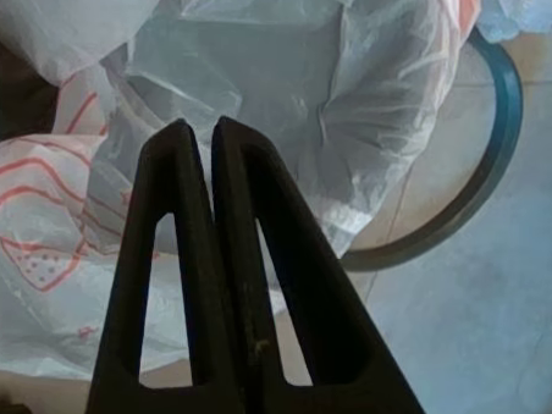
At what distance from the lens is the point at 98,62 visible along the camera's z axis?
35.5 centimetres

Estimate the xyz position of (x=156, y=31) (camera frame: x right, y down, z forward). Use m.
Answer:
(-0.058, -0.085, 0.376)

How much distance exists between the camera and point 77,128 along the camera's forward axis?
33.0cm

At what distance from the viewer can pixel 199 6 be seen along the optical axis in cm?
32.7

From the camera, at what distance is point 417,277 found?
88.1 centimetres

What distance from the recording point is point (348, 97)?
0.36 metres

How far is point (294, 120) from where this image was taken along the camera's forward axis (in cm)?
38.9

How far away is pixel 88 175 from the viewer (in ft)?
1.06

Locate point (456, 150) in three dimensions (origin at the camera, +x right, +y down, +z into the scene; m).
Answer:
(0.160, -0.052, 0.767)

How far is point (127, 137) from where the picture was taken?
1.189 feet

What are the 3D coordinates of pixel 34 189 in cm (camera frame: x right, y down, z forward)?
(-9.5, -0.7, 29.8)

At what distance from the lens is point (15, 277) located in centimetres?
30.0
